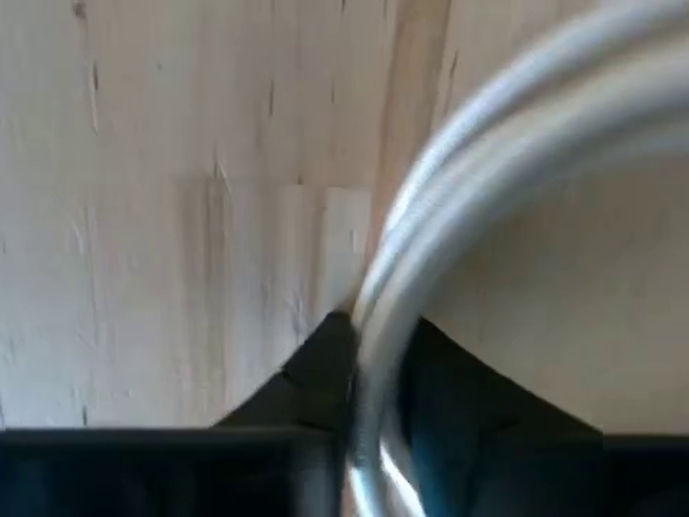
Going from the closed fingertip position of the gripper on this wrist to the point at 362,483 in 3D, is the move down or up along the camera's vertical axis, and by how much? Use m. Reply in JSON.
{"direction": "down", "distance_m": 0.028}

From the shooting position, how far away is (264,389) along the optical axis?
0.225 ft

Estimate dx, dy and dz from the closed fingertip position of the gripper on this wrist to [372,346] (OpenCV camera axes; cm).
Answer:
(-0.2, -0.3, -2.0)

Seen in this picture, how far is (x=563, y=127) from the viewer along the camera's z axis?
0.082 metres

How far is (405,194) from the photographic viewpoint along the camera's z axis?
0.088m

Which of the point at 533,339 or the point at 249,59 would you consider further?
the point at 533,339

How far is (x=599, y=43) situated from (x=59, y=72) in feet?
0.292

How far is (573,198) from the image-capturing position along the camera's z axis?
0.295ft

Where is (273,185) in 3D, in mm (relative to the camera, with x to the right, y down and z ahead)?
(-12, -12, 79)

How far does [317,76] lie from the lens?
7.3 cm

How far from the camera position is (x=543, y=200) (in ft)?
0.294

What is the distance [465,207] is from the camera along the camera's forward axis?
84mm

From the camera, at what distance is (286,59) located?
7.2 centimetres

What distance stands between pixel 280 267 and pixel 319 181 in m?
0.018

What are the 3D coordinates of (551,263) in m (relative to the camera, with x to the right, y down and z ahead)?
(0.042, 0.001, 0.095)

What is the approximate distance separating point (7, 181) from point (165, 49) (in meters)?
0.035

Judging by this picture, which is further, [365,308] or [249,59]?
[365,308]

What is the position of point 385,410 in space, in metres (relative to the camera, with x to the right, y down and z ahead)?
(0.008, 0.030, 0.093)

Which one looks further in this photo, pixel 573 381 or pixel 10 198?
pixel 573 381

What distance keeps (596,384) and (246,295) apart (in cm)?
8.0

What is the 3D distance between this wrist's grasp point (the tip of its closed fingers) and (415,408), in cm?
2.7

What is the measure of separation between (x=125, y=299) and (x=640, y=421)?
0.116m

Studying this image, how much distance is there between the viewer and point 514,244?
9.3cm

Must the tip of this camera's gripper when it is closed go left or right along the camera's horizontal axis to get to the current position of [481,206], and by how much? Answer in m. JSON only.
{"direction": "right", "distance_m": 0.018}
